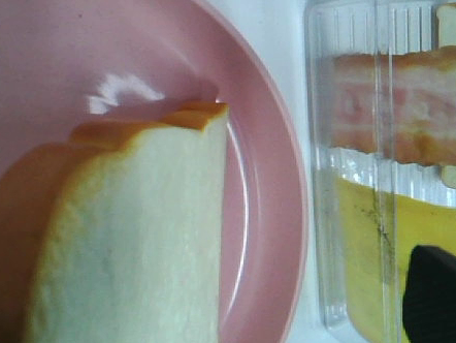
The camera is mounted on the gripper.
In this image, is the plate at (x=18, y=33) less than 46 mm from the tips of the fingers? nope
